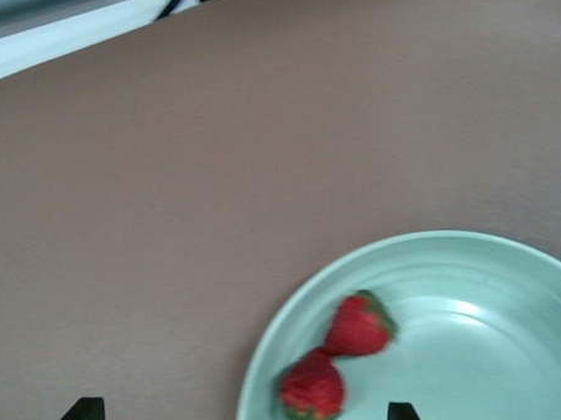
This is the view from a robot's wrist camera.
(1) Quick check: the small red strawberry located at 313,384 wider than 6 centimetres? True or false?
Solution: false
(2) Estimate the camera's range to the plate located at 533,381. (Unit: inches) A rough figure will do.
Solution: 9
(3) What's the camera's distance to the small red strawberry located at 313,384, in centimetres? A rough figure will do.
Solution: 22
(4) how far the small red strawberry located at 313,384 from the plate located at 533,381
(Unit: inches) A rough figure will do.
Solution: 4
